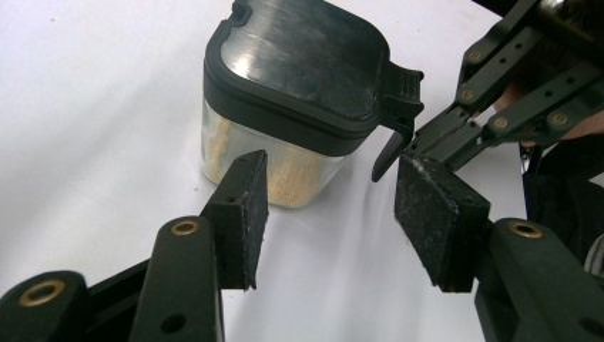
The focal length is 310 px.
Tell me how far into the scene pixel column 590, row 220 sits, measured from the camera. 30.8 centimeters
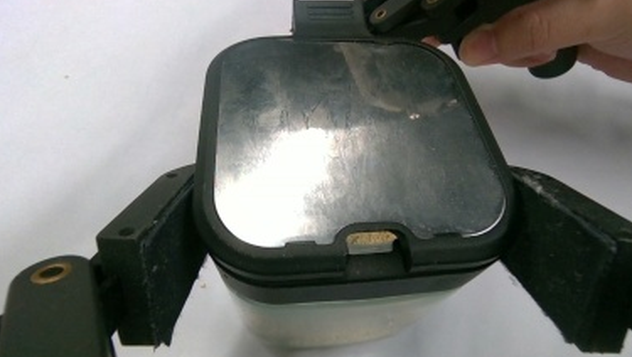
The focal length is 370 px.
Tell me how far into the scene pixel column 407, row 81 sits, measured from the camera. 9.6 centimeters
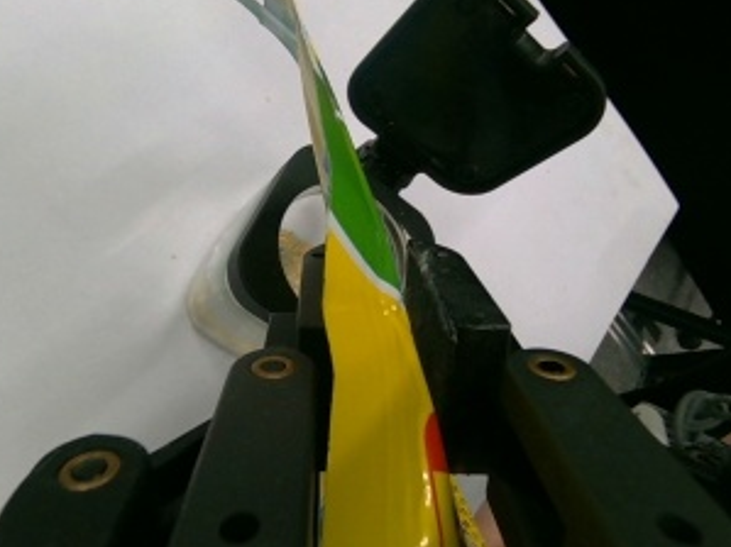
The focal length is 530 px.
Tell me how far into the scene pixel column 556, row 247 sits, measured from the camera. 39.9 centimeters
